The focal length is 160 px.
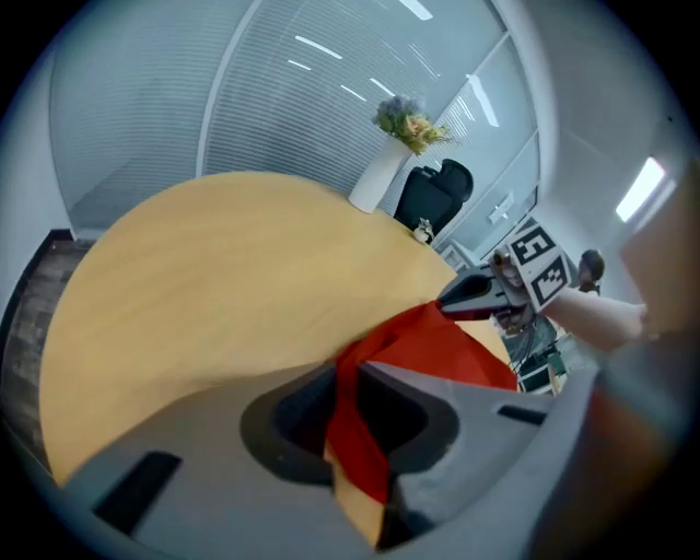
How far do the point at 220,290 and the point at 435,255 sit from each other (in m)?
0.725

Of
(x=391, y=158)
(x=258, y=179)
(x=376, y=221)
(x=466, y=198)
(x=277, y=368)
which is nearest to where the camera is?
(x=277, y=368)

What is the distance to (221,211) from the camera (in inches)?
7.71

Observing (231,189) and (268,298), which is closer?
(268,298)

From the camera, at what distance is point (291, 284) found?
181 mm

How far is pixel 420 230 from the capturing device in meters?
0.600

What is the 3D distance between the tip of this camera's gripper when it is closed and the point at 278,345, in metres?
0.071

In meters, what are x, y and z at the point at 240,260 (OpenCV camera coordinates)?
(-0.120, -0.020, 0.165)

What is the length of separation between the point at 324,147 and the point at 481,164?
1374 mm

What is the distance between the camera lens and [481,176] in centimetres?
113.9

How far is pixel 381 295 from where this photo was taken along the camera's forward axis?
254 mm

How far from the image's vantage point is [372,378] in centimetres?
8.3

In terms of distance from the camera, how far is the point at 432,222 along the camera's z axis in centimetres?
75.6

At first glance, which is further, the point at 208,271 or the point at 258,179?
the point at 258,179

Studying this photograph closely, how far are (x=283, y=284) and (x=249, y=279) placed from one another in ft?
0.120

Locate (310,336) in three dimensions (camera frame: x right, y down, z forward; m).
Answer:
(-0.036, 0.055, 0.152)

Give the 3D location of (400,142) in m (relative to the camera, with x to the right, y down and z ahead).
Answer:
(0.146, -0.374, 0.363)

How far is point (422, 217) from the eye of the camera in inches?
32.99

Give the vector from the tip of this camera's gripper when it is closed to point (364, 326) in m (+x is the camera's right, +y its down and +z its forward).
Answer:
(0.013, 0.004, 0.085)

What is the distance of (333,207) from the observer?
406 mm

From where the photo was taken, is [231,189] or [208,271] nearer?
[208,271]

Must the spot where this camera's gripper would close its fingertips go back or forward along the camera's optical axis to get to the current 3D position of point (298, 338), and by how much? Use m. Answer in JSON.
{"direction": "forward", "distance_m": 0.034}

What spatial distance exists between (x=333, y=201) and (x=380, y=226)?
0.160 meters

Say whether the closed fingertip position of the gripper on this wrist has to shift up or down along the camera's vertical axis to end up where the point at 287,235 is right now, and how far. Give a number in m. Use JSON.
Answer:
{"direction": "up", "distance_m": 0.119}

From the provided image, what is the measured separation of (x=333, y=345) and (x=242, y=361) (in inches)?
3.31

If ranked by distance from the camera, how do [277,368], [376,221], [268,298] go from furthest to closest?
[376,221] > [268,298] > [277,368]

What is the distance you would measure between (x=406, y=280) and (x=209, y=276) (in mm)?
328
